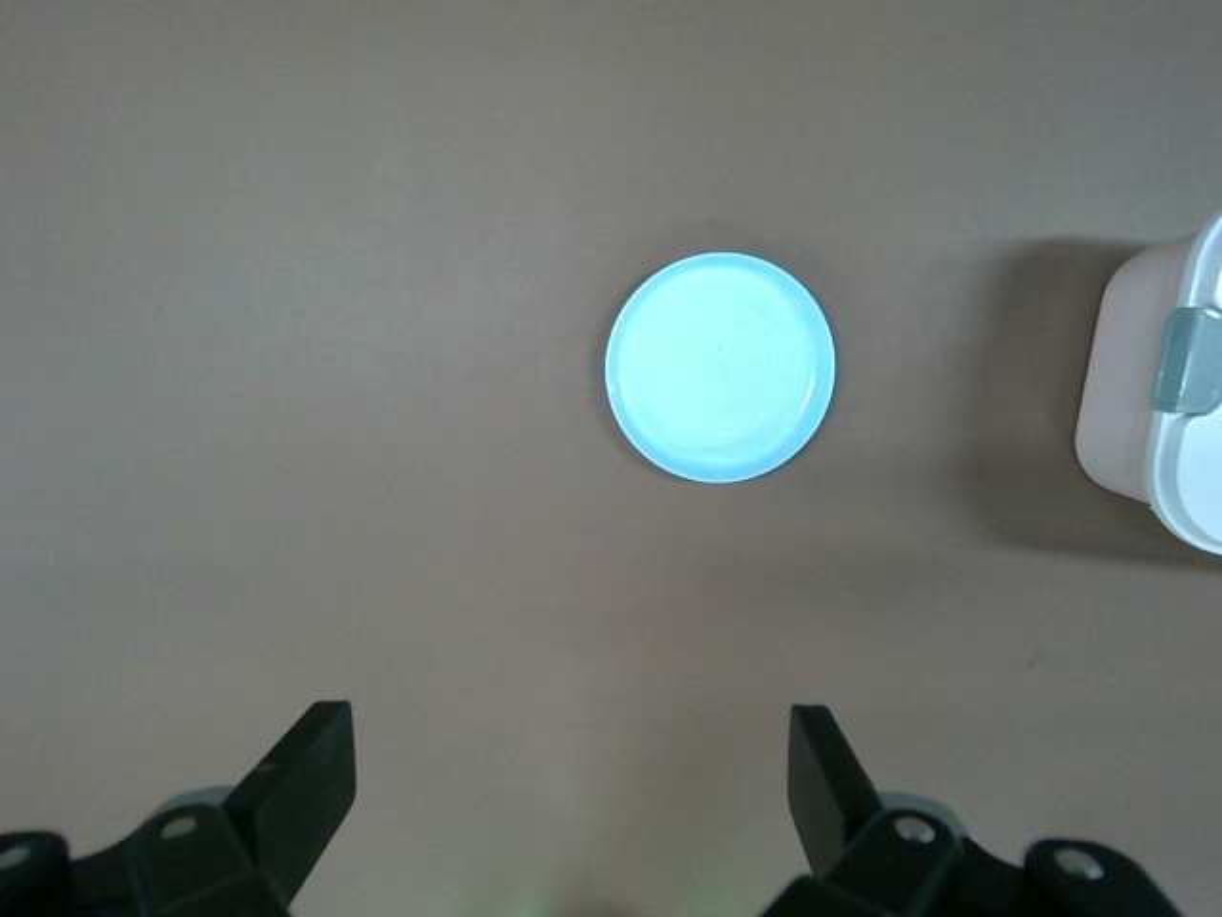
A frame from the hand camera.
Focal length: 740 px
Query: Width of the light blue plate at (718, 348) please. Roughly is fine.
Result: About 18 centimetres across.
